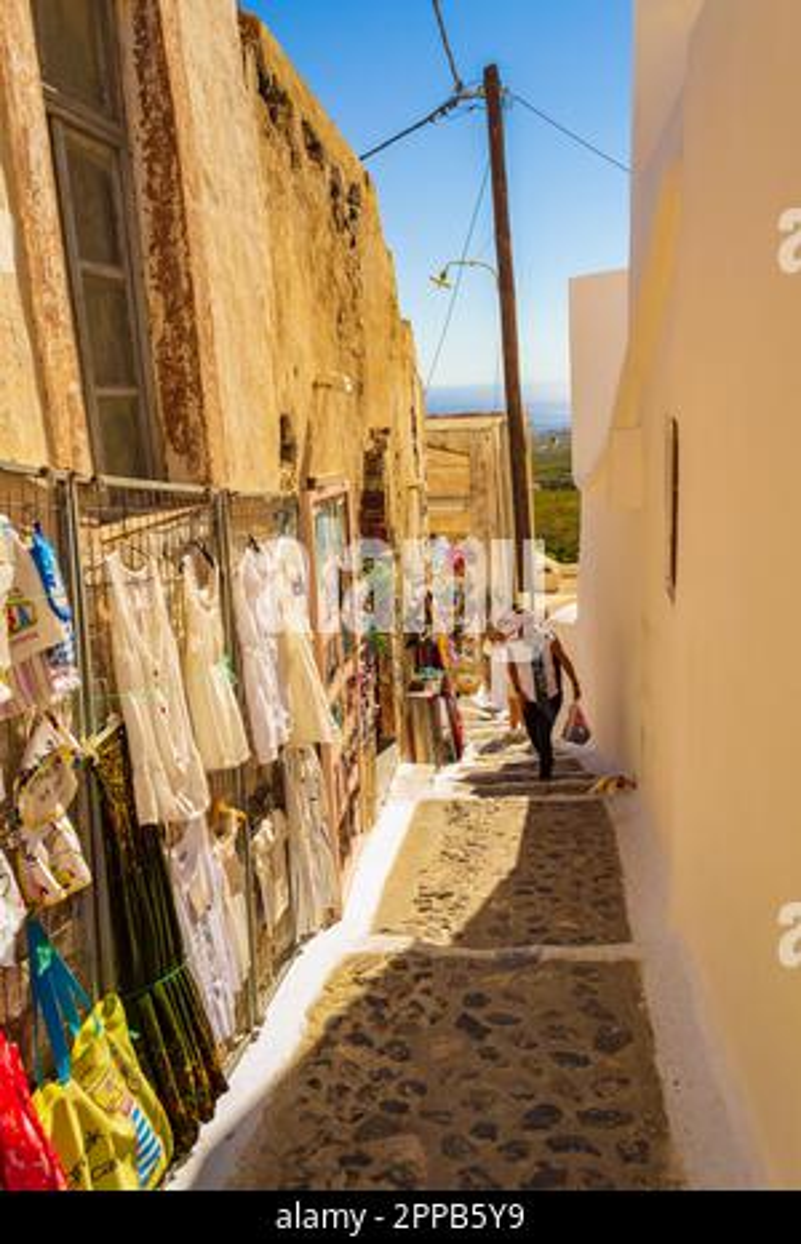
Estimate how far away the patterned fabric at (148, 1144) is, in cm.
302.9
